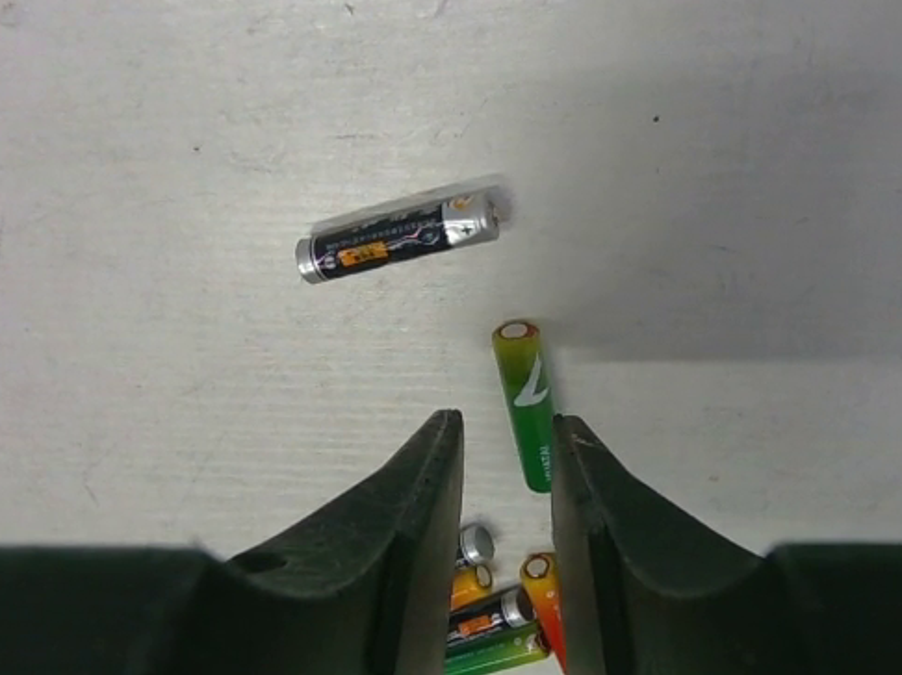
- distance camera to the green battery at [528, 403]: 16.3cm
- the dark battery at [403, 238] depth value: 14.5cm
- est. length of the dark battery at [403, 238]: 4.3cm
